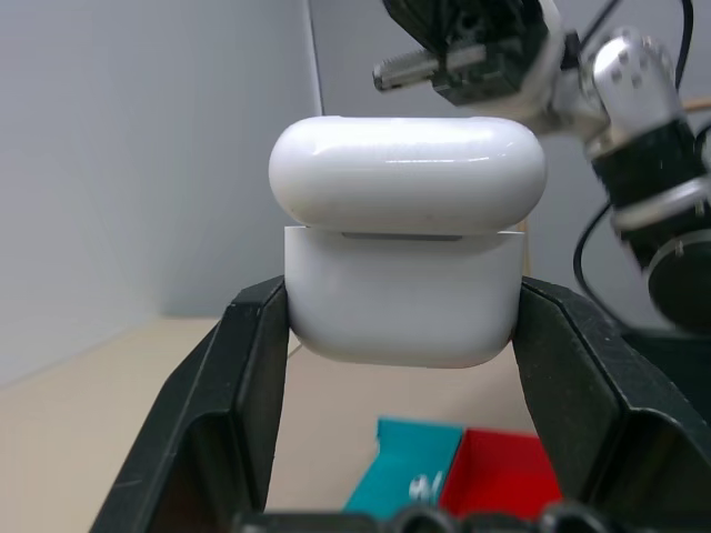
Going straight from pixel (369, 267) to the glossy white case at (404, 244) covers 0.8 centimeters.
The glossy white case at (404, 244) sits 8.6 centimeters from the camera.
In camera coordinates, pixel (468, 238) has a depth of 8.5 centimeters.
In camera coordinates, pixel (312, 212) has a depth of 7.9 centimeters.
